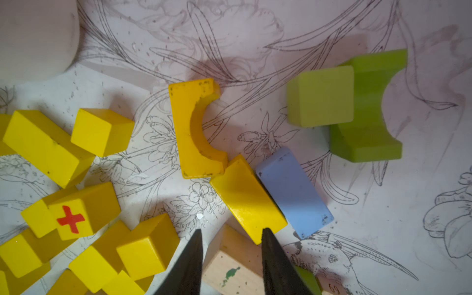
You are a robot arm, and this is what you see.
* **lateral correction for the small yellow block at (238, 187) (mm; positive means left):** -4
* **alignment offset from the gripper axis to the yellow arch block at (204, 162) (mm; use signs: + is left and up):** [19, 30]
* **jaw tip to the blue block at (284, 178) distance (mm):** 53
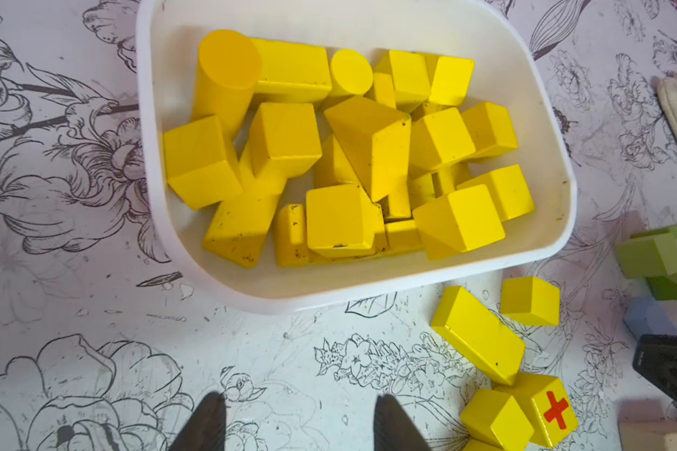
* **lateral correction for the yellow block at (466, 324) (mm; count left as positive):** -104
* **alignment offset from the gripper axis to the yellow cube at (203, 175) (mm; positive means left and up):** [47, 24]
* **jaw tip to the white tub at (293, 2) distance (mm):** 195
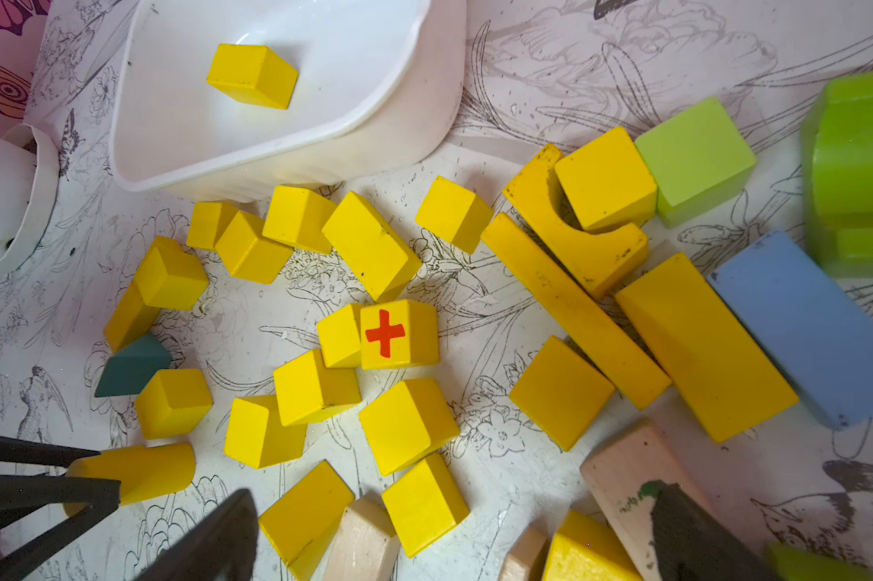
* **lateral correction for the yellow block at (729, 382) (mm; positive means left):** -98
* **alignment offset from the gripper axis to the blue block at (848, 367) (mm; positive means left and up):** [-127, 8]
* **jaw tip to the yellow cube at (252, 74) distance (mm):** 287
